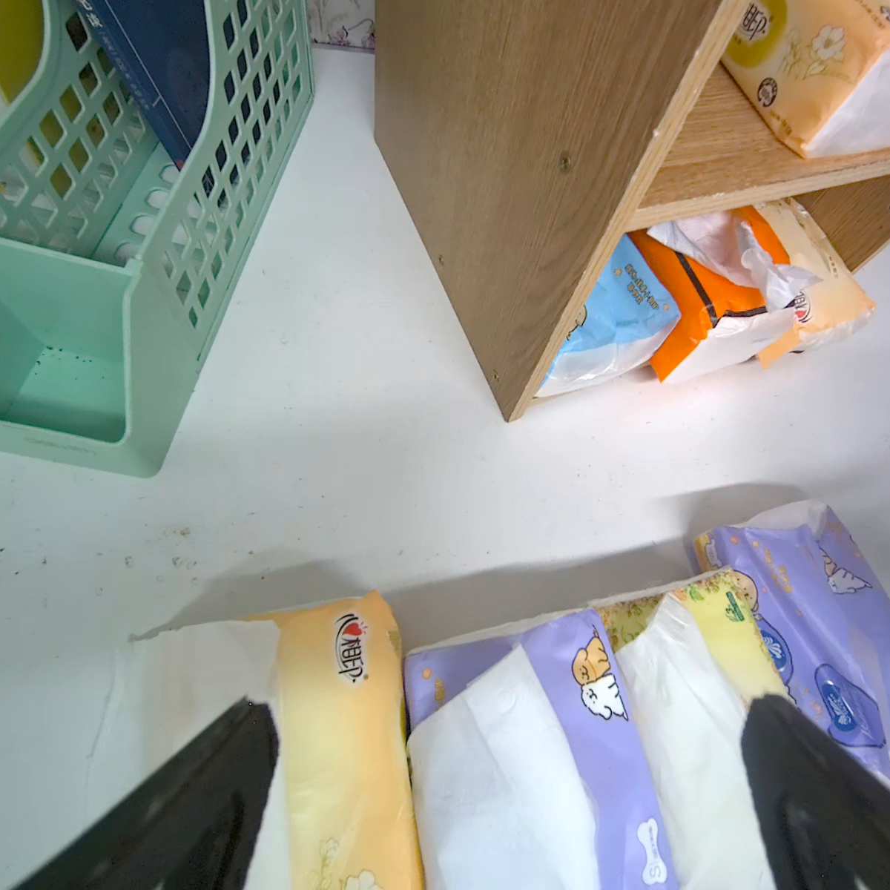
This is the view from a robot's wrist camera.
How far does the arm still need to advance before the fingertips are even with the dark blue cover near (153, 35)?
279 millimeters
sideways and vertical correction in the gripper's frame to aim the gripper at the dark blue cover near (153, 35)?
200 millimeters left / 151 millimeters up
